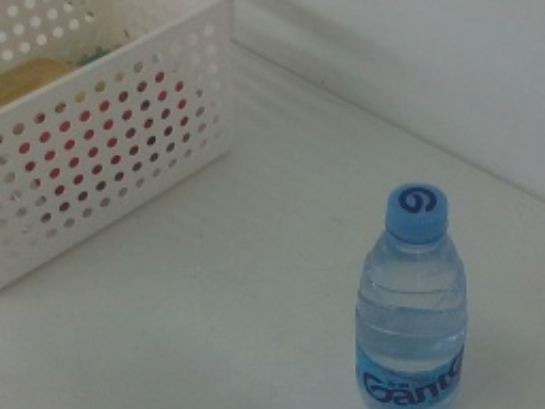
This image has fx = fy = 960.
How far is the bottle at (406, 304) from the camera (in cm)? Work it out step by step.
Actual size ≈ 5.9 cm
Endpoints: (358, 304), (465, 304)
Apparent size = 465 - 358 = 107 px
Distance = focal length * actual size / apparent size = 960 * 5.9 / 107 = 52.9 cm
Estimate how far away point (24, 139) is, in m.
0.590
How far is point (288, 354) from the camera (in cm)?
62.7
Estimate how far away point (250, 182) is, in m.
0.743
